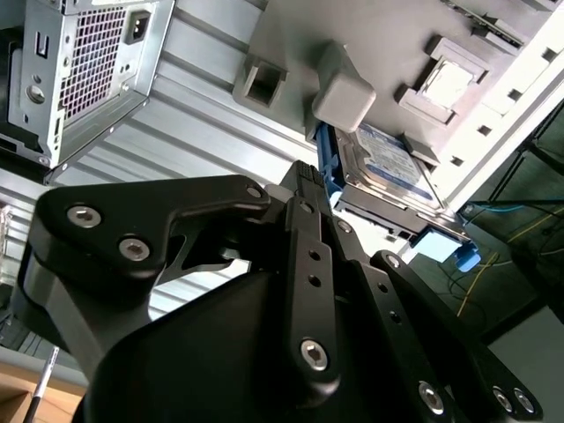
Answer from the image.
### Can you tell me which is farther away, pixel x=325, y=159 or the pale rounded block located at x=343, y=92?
Pixel x=325, y=159.

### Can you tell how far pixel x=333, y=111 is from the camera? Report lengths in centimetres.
It's about 20.4 centimetres away.

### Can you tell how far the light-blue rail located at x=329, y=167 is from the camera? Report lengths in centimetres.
It's roughly 23.8 centimetres from the lens.

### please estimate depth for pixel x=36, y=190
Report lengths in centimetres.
42.2 centimetres or so.

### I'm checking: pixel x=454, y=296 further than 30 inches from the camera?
Yes.

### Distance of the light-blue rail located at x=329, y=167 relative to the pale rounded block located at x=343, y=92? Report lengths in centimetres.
Close to 5.5 centimetres.

